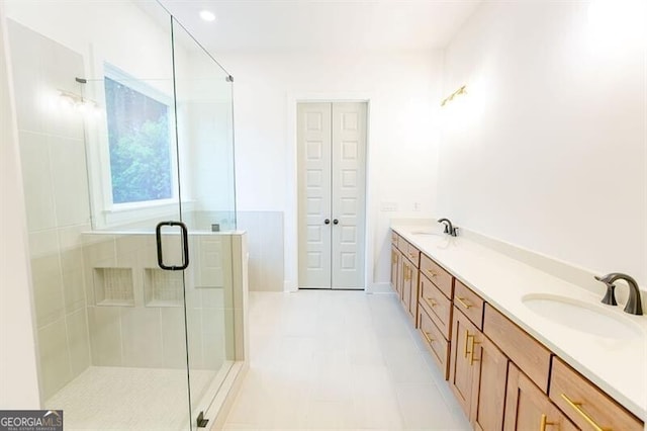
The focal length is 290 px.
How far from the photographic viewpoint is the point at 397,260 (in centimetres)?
323

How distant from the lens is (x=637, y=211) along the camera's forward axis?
122 centimetres

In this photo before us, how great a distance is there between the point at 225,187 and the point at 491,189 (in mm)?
2198

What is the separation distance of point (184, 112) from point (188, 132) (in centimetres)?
16

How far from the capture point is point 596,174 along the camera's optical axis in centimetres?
141

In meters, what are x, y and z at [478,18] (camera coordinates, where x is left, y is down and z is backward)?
(-1.36, -1.72, -2.54)

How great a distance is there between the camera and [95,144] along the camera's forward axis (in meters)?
2.08

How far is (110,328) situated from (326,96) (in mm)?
3029

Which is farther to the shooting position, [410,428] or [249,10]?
[249,10]

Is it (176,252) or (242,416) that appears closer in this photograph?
(242,416)

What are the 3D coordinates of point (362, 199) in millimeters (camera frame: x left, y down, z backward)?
(-496, -200, -3697)

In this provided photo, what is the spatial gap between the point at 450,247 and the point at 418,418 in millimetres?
1251

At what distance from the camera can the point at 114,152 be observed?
7.22ft

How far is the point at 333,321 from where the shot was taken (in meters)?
2.96

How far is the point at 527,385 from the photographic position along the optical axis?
3.54 feet

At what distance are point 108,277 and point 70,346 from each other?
1.53 feet

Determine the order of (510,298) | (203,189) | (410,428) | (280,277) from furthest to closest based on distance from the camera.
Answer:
(280,277) > (203,189) > (410,428) > (510,298)

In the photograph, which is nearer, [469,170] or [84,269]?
[84,269]

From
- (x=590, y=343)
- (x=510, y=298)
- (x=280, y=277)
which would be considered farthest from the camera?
(x=280, y=277)

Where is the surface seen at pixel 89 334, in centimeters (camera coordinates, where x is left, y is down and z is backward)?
(164, 83, -203)

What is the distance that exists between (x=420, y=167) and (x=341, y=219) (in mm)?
1145

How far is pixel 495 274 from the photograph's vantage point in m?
1.66

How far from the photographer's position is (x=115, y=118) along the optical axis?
2.21 metres
